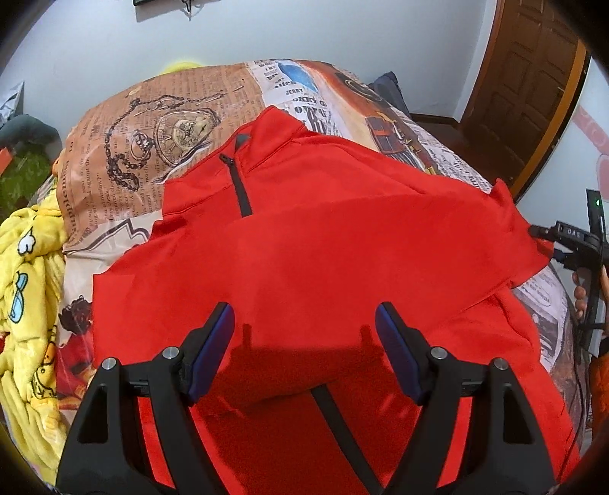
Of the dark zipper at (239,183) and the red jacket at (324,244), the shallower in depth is the red jacket.
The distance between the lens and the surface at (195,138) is 343mm.
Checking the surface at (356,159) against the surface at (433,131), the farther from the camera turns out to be the surface at (433,131).
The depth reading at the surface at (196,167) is 299mm.
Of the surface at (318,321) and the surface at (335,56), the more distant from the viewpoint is the surface at (335,56).
